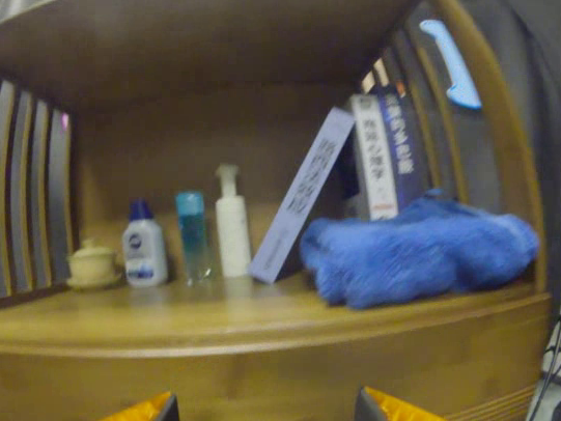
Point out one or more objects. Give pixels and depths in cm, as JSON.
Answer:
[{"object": "closed drawer", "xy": [261, 400], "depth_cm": 17.0}]

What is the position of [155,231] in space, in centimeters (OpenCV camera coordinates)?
(-17.8, 3.0, 46.1)

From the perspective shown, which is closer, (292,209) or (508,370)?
(508,370)

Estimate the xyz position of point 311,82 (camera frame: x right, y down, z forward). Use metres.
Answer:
(0.058, -0.275, 0.589)

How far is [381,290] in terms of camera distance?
0.20 metres

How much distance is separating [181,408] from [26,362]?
121mm

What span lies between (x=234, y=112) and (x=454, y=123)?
1.240ft

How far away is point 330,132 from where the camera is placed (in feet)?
1.32

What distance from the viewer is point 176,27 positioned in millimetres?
368

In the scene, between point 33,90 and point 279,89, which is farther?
point 279,89

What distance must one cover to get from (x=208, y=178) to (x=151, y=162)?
0.11 m

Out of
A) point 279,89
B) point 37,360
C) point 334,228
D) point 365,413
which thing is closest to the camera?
point 365,413

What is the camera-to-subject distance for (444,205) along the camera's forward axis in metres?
0.31

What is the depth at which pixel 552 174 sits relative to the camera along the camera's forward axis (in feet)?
2.23

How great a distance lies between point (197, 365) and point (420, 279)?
15.0cm

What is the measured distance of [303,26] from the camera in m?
0.40

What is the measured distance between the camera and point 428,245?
0.20m

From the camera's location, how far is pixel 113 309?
0.28 meters
